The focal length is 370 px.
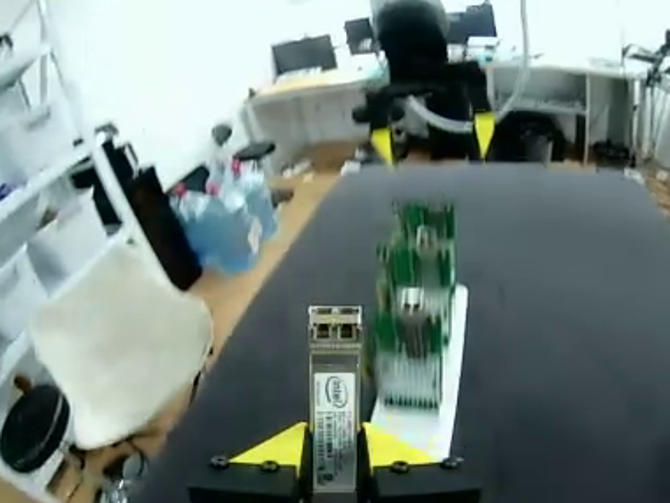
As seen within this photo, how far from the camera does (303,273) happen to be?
0.566 metres

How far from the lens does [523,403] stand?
30.8 centimetres

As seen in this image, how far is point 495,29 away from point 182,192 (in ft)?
7.912

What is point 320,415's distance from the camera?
0.315 ft

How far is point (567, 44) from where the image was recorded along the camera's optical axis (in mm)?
2111

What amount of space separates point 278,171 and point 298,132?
0.559 m

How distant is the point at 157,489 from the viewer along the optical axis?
0.299 meters

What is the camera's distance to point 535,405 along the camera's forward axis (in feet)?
0.988

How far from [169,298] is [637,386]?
1186 millimetres

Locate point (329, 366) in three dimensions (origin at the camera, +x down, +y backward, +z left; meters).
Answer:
(0.031, -0.097, 0.001)

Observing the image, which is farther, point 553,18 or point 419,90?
point 553,18

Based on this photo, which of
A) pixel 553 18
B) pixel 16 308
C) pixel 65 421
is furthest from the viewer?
pixel 553 18

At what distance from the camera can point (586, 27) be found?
6.384ft

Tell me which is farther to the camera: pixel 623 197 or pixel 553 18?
pixel 553 18

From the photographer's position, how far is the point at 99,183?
1.491 m

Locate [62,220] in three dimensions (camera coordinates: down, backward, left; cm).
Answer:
(-14.2, -110.8, 101.3)

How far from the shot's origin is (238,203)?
191.5 centimetres

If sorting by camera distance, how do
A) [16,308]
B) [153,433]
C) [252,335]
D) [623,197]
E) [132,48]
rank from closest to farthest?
1. [252,335]
2. [623,197]
3. [16,308]
4. [153,433]
5. [132,48]

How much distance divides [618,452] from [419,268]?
266 millimetres

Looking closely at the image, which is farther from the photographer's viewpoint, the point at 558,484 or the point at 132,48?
the point at 132,48

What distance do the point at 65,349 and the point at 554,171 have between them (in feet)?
4.722

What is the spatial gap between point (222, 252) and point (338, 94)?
1977mm

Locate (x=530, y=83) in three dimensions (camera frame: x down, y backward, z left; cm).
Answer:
(-130.9, -232.2, -146.3)
